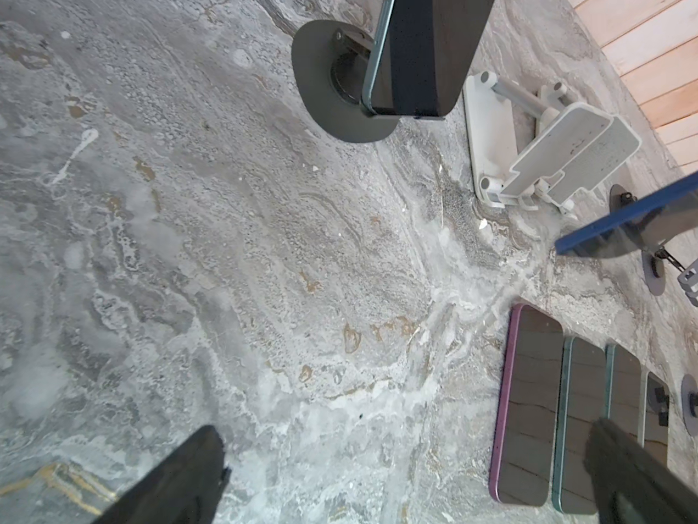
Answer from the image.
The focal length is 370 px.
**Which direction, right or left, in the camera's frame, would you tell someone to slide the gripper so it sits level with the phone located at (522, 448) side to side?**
right

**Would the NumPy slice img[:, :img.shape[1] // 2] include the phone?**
no

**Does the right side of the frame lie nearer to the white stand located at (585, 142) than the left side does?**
yes

